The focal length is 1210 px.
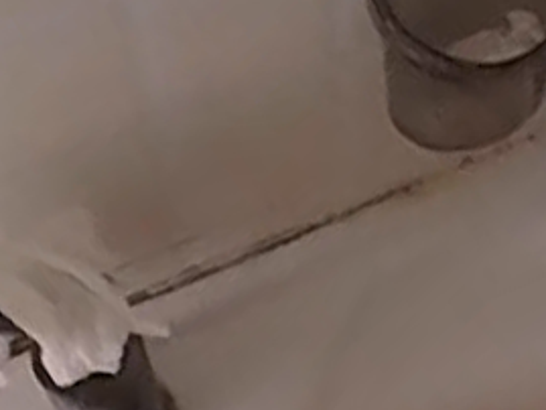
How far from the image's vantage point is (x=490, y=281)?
2.295ft

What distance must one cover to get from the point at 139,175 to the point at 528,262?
24.5cm

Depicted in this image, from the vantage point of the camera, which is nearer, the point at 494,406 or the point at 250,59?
the point at 250,59

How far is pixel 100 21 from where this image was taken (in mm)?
495

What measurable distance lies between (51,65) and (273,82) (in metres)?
0.117

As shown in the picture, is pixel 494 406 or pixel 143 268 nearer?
pixel 143 268

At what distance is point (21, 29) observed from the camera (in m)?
0.485

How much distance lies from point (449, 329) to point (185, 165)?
200 millimetres

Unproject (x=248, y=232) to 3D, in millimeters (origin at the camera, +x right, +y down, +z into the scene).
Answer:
(-13, 15, 664)

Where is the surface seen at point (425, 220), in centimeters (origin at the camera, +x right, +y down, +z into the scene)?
(8.9, 0.9, 70.3)

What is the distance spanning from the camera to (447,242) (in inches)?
27.66

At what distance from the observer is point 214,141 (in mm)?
595

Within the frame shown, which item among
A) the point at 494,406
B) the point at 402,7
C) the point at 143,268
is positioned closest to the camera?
the point at 402,7

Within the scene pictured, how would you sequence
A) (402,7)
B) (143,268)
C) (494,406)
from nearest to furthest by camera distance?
(402,7)
(143,268)
(494,406)

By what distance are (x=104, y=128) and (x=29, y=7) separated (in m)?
0.084

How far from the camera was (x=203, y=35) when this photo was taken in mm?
533

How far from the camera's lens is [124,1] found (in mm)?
493

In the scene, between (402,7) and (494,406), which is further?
(494,406)

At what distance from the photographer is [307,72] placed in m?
0.586

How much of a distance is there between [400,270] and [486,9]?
195 millimetres

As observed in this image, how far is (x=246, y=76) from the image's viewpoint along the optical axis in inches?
22.44

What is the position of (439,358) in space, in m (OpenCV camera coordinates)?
(0.096, 0.089, 0.699)

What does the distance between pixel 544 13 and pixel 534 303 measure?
0.674 feet
